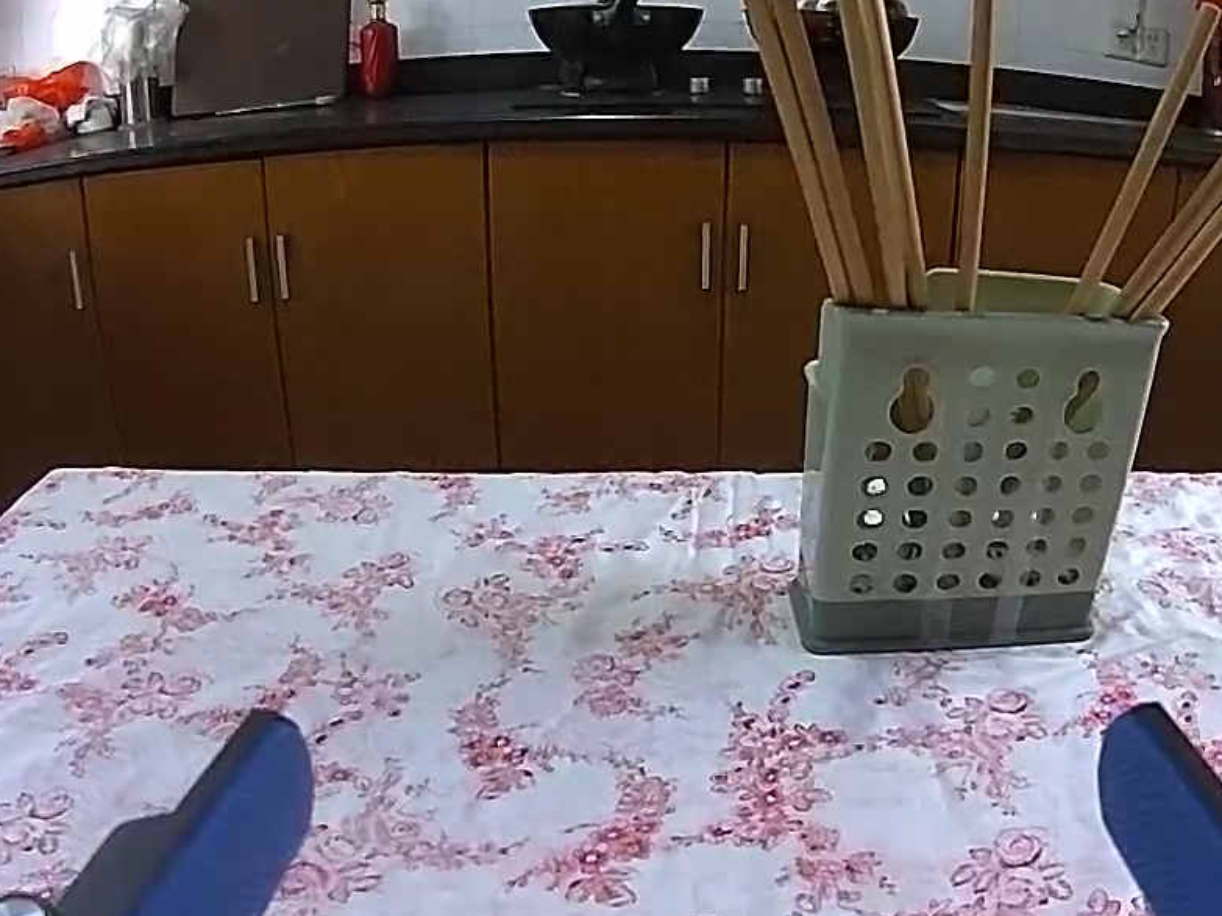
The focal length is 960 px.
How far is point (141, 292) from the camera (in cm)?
147.7
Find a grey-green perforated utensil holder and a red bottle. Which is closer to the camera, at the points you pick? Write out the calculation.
Grey-green perforated utensil holder: pixel (962, 447), depth ≈ 35.0 cm
Red bottle: pixel (381, 46), depth ≈ 180.5 cm
Depths: 35.0 < 180.5
Closer to the camera: grey-green perforated utensil holder
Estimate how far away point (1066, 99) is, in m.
1.980
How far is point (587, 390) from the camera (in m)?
1.605
